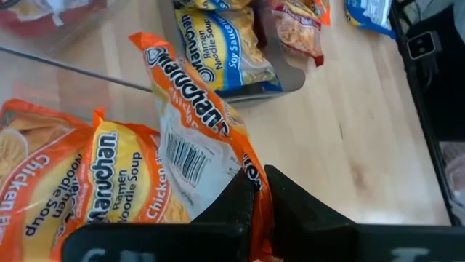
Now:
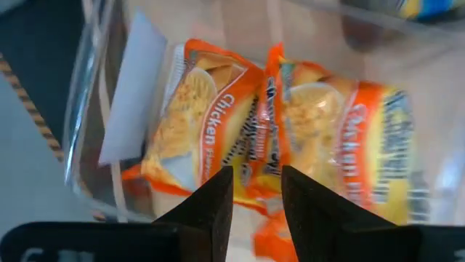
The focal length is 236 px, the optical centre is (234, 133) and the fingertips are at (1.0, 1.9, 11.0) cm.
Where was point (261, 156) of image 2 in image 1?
[79, 215]
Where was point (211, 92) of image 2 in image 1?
[21, 153]
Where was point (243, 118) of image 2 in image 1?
[57, 179]
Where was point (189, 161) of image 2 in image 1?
out of view
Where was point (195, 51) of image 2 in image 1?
[12, 111]
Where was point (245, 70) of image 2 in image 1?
[72, 130]
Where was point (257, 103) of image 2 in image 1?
[79, 163]
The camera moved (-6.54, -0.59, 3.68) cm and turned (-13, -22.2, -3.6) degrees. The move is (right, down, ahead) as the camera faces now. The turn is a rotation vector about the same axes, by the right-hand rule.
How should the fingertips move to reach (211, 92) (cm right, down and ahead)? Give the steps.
In image 1: (21, 153)
Lens distortion: small
With the camera's turn undone = (21, 153) rotated by (13, 22.2, 3.6) degrees = (148, 92)
Parallax in x = 148 - 211 = -63 px
Pixels from centre = 148 - 234 = -86 px
Depth = (focal length * move right - pixels from centre * move ahead) / parallax = (236 * (-6.54) - (-86) * 3.68) / (-63) = (-1543.44 - (-316.48)) / (-63) = -1226.96 / (-63) = 19.5 cm
Right of the camera = (x - centre x) * depth / focal length = (211 - 234) * 19.5 / 236 = -1.9 cm
Down from the camera = (y - centre y) * depth / focal length = (92 - 133) * 19.5 / 236 = -3.4 cm
Offset = (right, down, depth) - fingertips = (-1.9, -3.4, 19.5) - (1.0, 1.9, 11.0) = (-2.9, -5.3, 8.5) cm
Would the fingertips close on that exact spot? no
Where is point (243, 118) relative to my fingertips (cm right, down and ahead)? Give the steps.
In image 1: (57, 179)
Lens distortion: small
With the camera's turn undone = (57, 179) rotated by (13, 22.2, 3.6) degrees = (173, 115)
Parallax in x = 173 - 243 = -70 px
Pixels from centre = 173 - 234 = -61 px
Depth = (focal length * move right - pixels from centre * move ahead) / parallax = (236 * (-6.54) - (-61) * 3.68) / (-70) = (-1543.44 - (-224.48)) / (-70) = -1318.96 / (-70) = 18.8 cm
Right of the camera = (x - centre x) * depth / focal length = (243 - 234) * 18.8 / 236 = 0.7 cm
Down from the camera = (y - centre y) * depth / focal length = (118 - 133) * 18.8 / 236 = -1.2 cm
Offset = (right, down, depth) - fingertips = (0.7, -1.2, 18.8) - (1.0, 1.9, 11.0) = (-0.3, -3.1, 7.8) cm
Would the fingertips close on that exact spot? no
